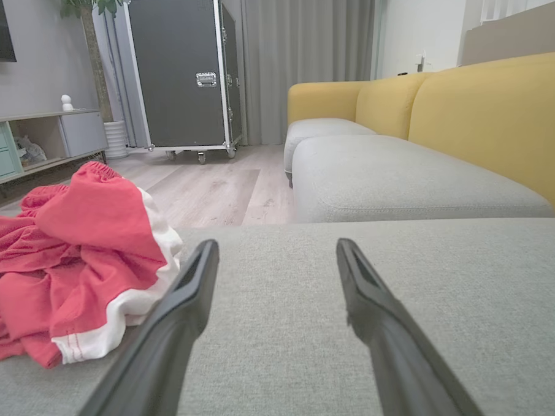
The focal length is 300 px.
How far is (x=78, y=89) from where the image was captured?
2853 millimetres

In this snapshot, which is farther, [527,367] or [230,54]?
[230,54]

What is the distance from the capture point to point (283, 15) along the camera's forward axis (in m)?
3.290

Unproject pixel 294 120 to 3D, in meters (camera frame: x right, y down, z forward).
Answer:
(0.156, -0.822, 2.873)

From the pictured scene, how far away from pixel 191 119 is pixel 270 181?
3.198 ft

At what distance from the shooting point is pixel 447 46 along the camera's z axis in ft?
5.951

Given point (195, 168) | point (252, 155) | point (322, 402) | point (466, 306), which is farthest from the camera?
point (252, 155)

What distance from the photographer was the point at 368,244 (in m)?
0.381

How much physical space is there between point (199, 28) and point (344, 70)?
5.837 ft

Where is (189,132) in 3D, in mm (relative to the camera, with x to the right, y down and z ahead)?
(-746, -645, 2587)

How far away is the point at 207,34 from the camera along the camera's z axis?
7.688ft

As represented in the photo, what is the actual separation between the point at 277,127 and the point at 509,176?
2.992 meters

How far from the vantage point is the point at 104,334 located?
8.62 inches

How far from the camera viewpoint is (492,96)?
0.968 meters

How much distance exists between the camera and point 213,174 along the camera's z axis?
2.353 metres

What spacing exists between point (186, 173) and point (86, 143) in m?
0.884

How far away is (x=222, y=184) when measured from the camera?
2.079m

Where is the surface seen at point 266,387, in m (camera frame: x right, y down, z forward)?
(-0.007, 0.123, 0.197)

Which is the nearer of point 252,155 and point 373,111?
point 373,111

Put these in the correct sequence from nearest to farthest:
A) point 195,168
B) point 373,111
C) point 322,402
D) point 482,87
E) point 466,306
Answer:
point 322,402
point 466,306
point 482,87
point 373,111
point 195,168

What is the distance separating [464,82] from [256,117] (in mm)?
2708

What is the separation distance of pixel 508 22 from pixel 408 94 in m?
0.496

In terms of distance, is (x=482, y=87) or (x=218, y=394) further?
(x=482, y=87)
